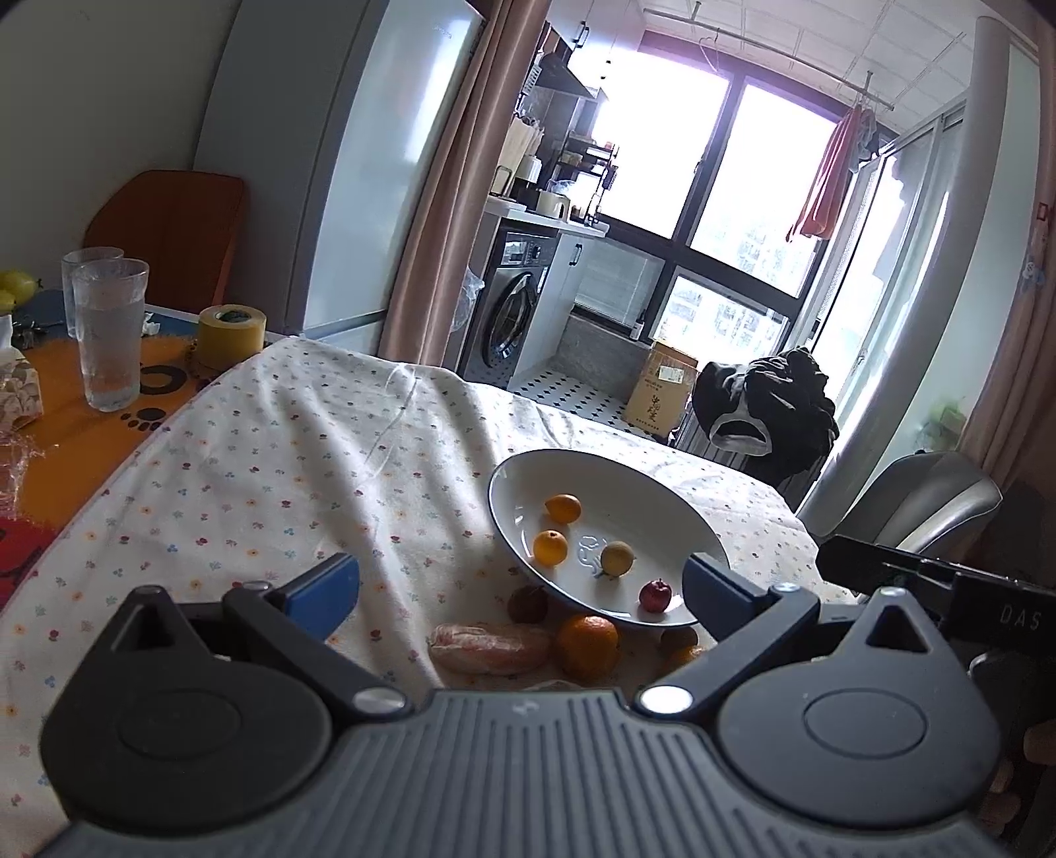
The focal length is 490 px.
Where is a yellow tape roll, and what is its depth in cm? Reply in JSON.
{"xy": [229, 329], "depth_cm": 43.2}
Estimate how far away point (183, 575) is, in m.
0.231
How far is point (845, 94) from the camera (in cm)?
171.8
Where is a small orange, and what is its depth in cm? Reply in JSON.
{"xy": [588, 641], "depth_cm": 26.3}
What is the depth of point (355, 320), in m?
1.124
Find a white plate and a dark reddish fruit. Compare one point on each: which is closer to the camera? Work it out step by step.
White plate: pixel (625, 505), depth ≈ 43.9 cm
Dark reddish fruit: pixel (529, 603), depth ≈ 30.1 cm
Depths: 30.1 < 43.9
Closer: dark reddish fruit
